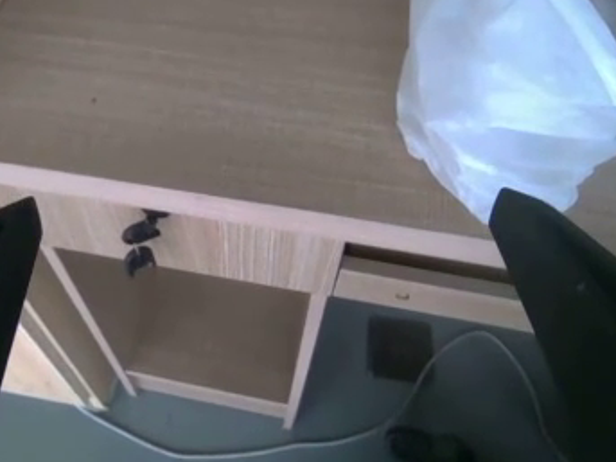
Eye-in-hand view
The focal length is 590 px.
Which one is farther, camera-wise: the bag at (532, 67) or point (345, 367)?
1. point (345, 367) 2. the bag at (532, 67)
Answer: 1.
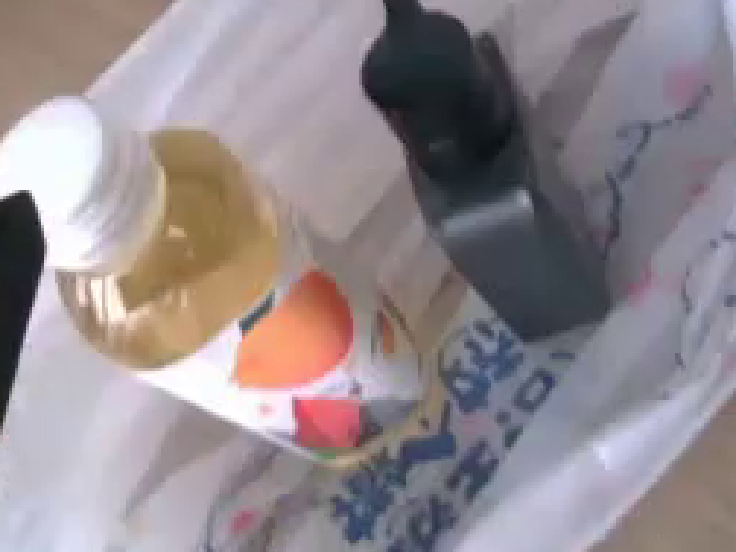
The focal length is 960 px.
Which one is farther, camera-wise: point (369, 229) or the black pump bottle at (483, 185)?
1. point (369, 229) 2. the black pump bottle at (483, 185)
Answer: 1.
